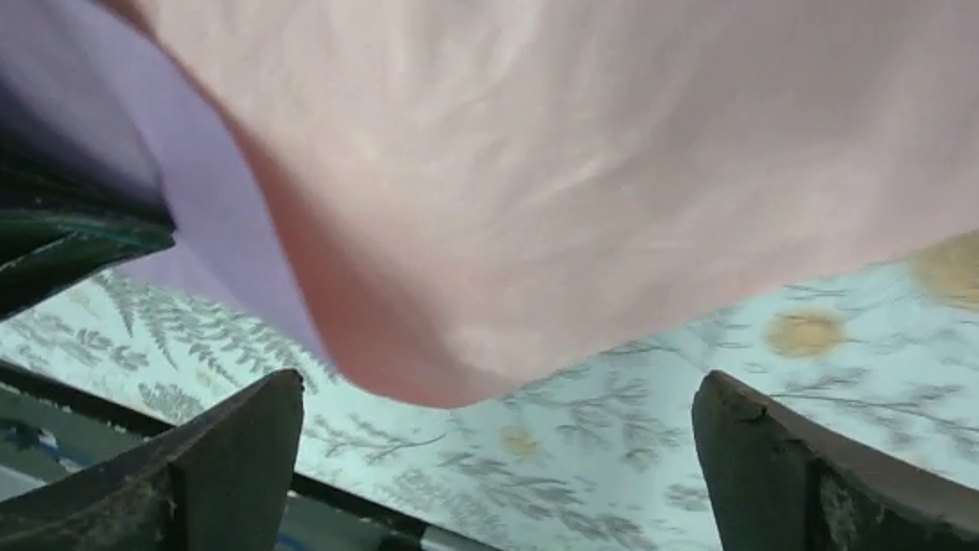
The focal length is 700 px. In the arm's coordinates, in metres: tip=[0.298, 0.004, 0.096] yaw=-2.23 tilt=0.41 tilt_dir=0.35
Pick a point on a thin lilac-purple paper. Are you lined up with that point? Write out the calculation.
Thin lilac-purple paper: at (27, 49)
Where the gripper would land: (593, 190)
Error right in the image ≈ -0.195 m
Error up in the image ≈ 0.027 m
Image right, in the arm's axes = (cos(yaw), sin(yaw)) = (cos(-2.23), sin(-2.23)) = (-0.612, -0.790)
Image up, in the arm's axes = (-sin(yaw), cos(yaw)) = (0.790, -0.612)
Move = error right * image right + error up * image up = -0.195 * (-0.612, -0.790) + 0.027 * (0.790, -0.612) = (0.141, 0.138) m
Target = tip + move = (0.298, 0.004) + (0.141, 0.138) = (0.439, 0.142) m
Length of the move = sqrt(0.141^2 + 0.138^2) = 0.197 m
Lined up (within 0.02 m)? 0.197 >= 0.02, so no
